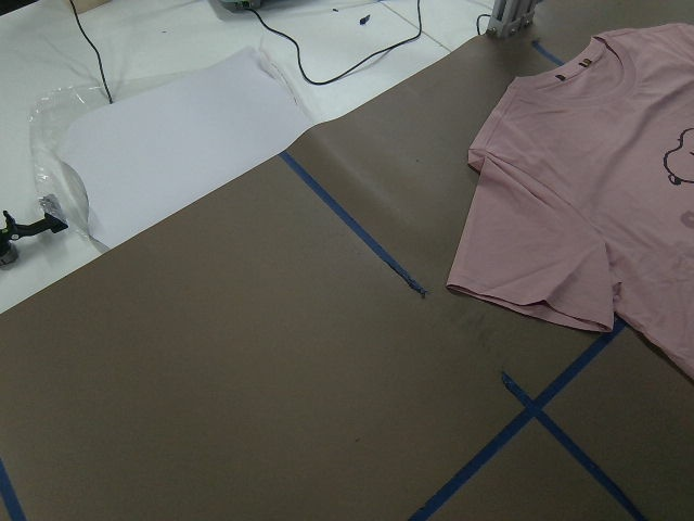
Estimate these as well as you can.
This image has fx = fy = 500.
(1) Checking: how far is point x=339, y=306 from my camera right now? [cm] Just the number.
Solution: 51.4
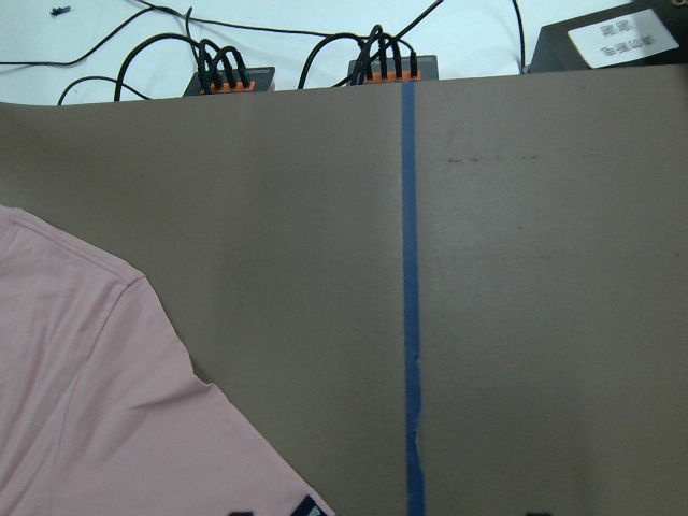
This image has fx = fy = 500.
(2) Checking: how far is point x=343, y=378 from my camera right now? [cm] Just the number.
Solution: 31.8
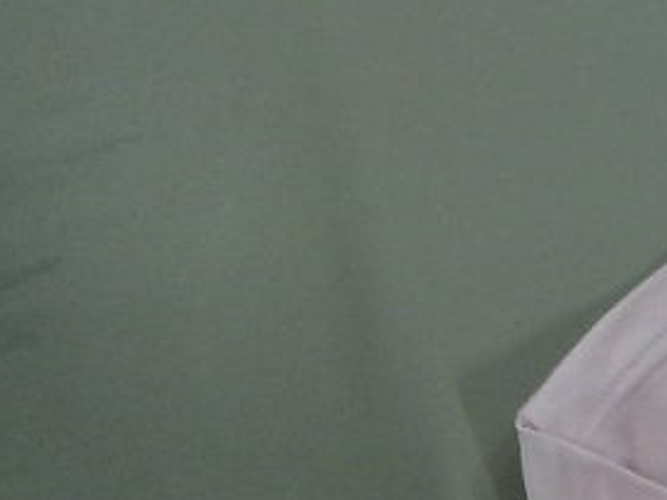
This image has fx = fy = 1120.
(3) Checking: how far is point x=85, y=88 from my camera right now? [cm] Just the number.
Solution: 29.6
